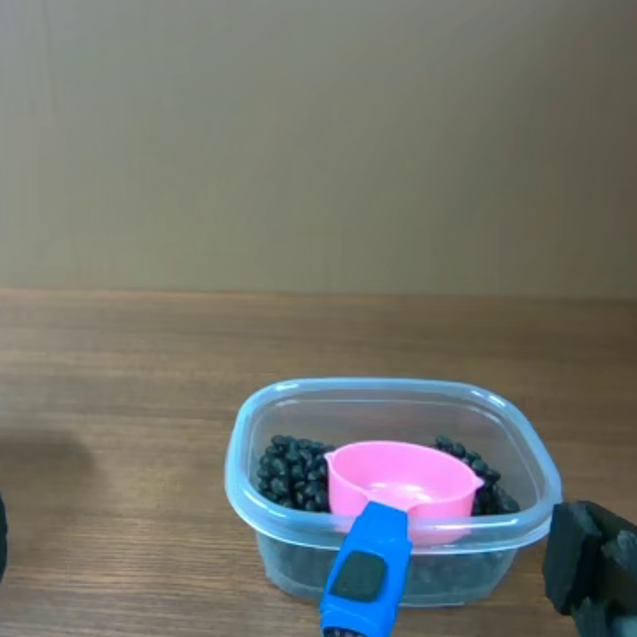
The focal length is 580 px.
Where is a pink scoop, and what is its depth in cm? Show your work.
Position in the image: (400, 475)
Endpoints: (329, 477), (481, 481)
Size in the image = sqrt((481 - 329)**2 + (481 - 477)**2) = 152 px
Actual size ~ 7.4 cm
Depth = focal length * actual size / size in the image = 580 * 7.4 / 152 = 28.2 cm
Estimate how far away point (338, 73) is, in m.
0.54
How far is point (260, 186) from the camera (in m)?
0.59
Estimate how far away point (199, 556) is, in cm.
31.9
